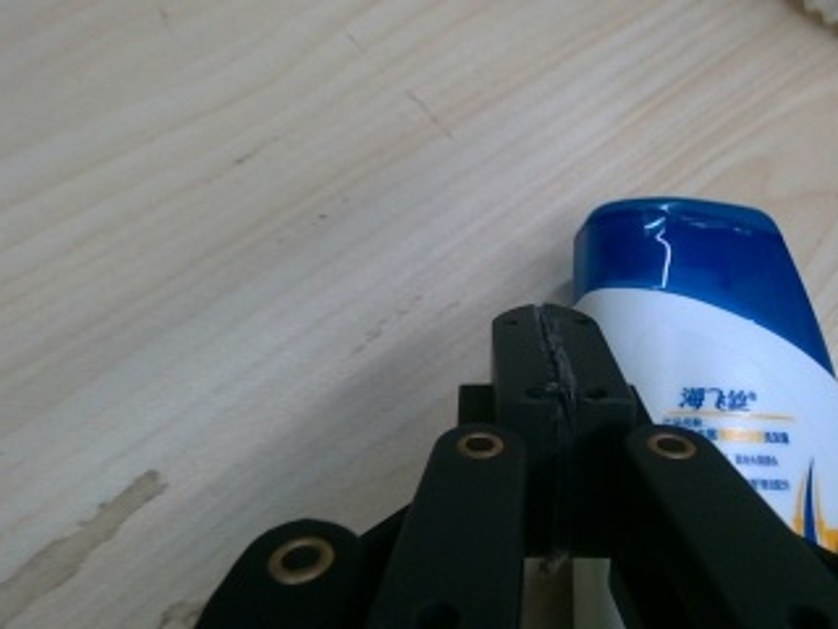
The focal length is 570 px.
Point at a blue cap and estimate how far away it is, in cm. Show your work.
Position in the image: (700, 250)
Endpoints: (583, 231), (805, 295)
Apparent size = sqrt((805 - 583)^2 + (295 - 231)^2) = 231 px
Real size: about 4.8 cm
Distance from the camera = focal length * real size / apparent size = 570 * 4.8 / 231 = 11.8 cm
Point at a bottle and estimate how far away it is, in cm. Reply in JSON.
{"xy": [687, 284], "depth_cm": 11.5}
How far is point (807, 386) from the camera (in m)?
0.107
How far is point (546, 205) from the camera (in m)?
0.151
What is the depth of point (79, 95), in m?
0.148
